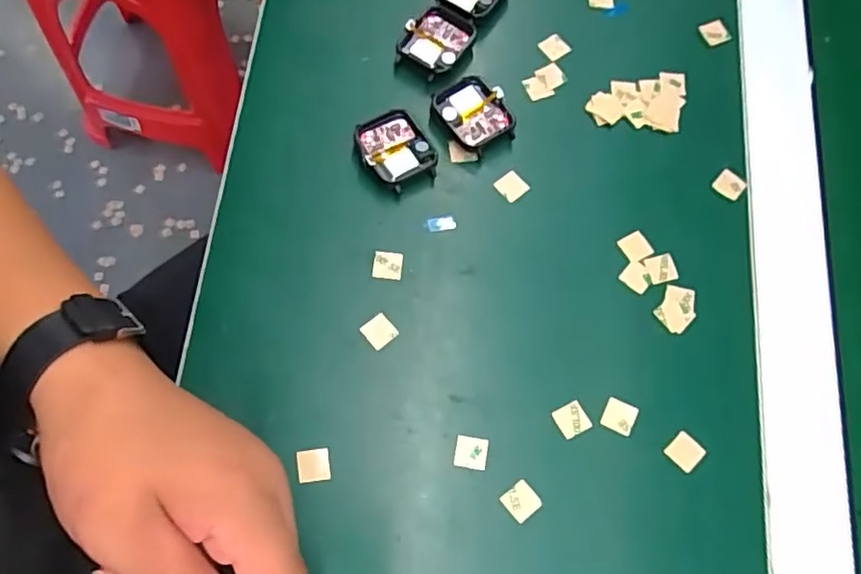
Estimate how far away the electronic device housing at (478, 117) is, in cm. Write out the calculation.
Endpoints: (455, 83), (493, 145)
Physical span ≈ 4.2 cm
Span in the image = √((493 - 455)² + (145 - 83)²) = 73 px
Focal length ≈ 610 px
Depth = focal length · physical span / span in the image = 610 · 4.2 / 73 = 35.1 cm
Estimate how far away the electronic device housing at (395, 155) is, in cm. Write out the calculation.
Endpoints: (377, 117), (410, 184)
Physical span ≈ 4.3 cm
Span in the image = √((410 - 377)² + (184 - 117)²) = 75 px
Depth = focal length · physical span / span in the image = 610 · 4.3 / 75 = 35.0 cm
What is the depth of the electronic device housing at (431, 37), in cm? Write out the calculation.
Endpoints: (455, 13), (420, 71)
Physical span ≈ 4.1 cm
Span in the image = √((455 - 420)² + (71 - 13)²) = 68 px
Depth = focal length · physical span / span in the image = 610 · 4.1 / 68 = 36.8 cm
